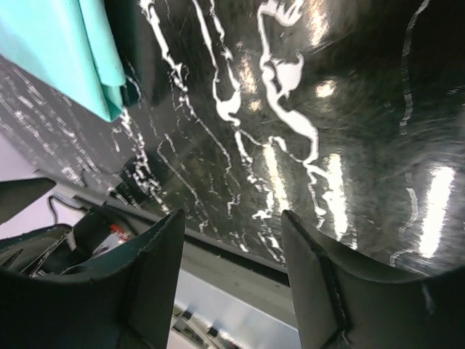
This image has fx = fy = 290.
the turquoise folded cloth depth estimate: 18.0 cm
